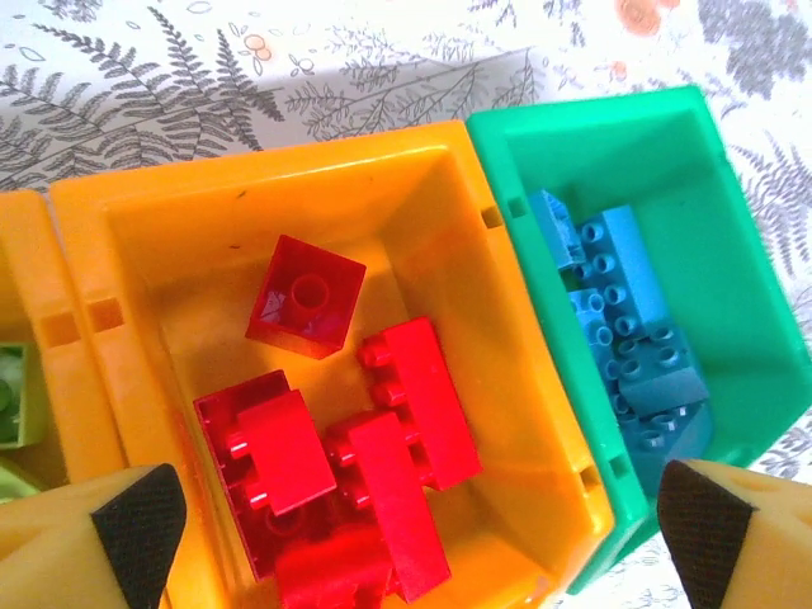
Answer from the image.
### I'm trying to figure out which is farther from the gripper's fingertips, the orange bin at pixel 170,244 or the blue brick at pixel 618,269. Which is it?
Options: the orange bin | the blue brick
the blue brick

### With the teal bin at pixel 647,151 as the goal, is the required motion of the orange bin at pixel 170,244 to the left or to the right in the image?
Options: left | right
right

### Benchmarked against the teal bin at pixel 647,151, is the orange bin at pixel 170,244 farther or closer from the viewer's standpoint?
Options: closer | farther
closer

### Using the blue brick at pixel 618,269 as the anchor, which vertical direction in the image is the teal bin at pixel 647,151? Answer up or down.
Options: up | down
up

